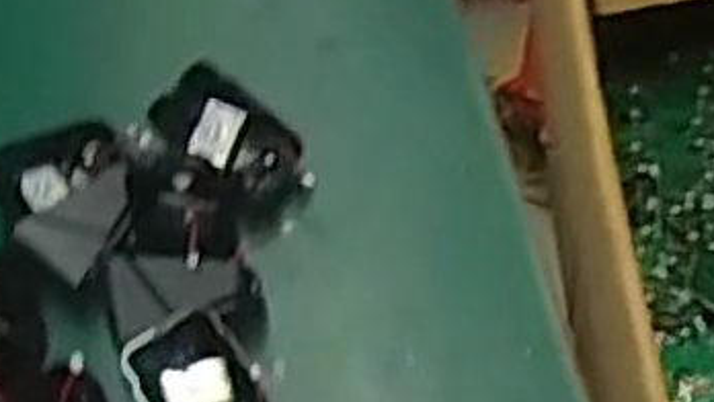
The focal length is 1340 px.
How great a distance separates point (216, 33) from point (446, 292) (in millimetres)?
186

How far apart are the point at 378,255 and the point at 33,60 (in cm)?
21.4

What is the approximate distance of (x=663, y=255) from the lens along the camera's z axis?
74.6cm

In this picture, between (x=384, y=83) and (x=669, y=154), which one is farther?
(x=669, y=154)

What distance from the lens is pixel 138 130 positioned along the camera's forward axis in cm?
62.7

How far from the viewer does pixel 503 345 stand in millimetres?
607

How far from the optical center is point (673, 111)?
81.0 cm

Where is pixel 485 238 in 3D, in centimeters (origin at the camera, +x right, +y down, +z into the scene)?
(6.2, 1.8, 64.2)

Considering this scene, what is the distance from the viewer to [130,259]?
593mm

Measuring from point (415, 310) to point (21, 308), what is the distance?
0.581ft

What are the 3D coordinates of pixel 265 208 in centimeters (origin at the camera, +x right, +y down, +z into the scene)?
(-4.3, 0.4, 64.1)

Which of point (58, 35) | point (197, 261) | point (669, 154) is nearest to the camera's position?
point (197, 261)

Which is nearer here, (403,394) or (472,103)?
(403,394)

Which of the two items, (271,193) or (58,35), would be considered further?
(58,35)

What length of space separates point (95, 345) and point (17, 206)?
3.58 inches

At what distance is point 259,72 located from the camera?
0.68m

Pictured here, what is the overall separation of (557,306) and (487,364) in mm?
46

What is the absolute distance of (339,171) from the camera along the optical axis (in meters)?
0.66

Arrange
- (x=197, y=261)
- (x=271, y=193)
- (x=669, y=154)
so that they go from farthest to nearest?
1. (x=669, y=154)
2. (x=271, y=193)
3. (x=197, y=261)

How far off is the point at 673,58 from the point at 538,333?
0.29 metres

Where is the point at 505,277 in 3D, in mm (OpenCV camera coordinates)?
(70, 36, 629)

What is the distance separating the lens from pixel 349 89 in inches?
26.92

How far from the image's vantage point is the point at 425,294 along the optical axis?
0.63m
